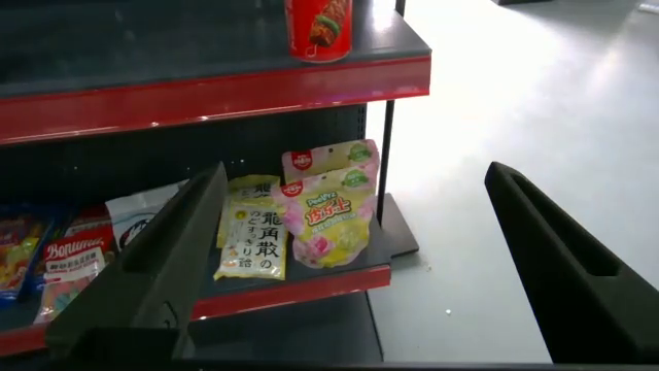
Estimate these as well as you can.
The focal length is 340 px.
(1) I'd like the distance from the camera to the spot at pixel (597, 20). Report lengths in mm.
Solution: 2751 millimeters from the camera.
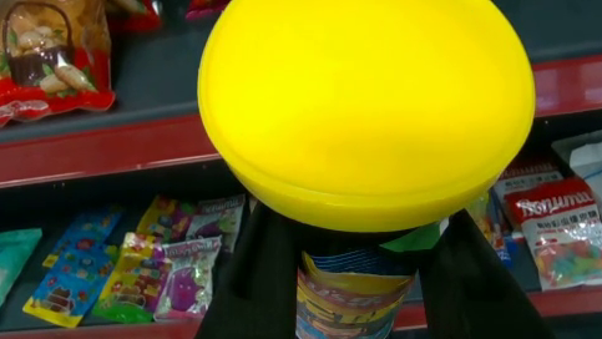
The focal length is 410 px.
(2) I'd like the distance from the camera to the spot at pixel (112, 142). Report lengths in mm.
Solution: 350 millimeters from the camera.
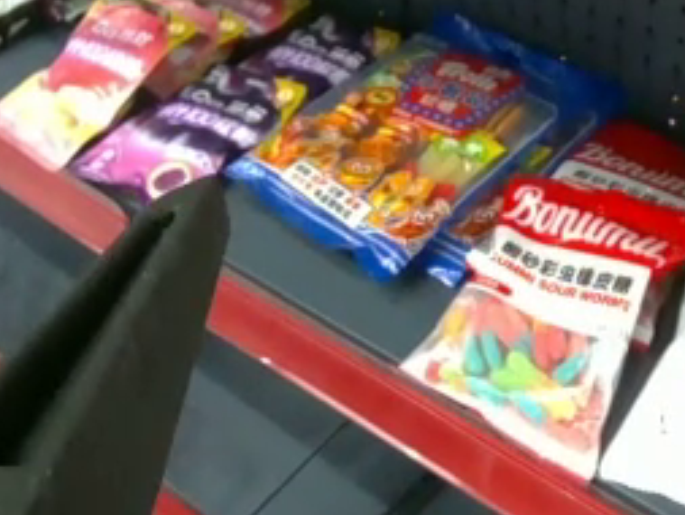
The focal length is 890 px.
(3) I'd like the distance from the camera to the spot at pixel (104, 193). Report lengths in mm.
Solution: 673 millimeters from the camera.
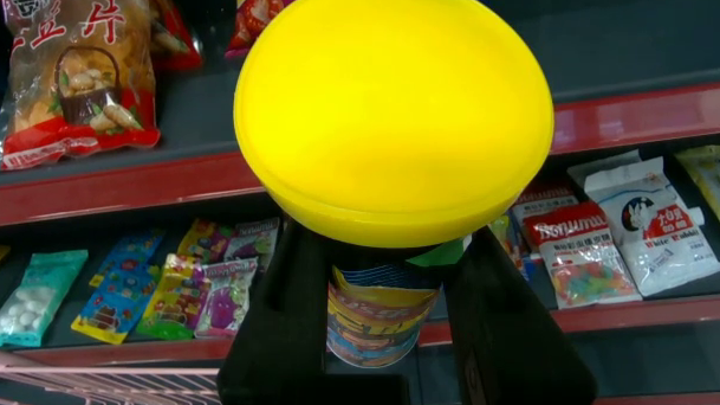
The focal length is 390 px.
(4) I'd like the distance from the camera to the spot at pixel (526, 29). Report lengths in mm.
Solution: 377 millimeters from the camera.
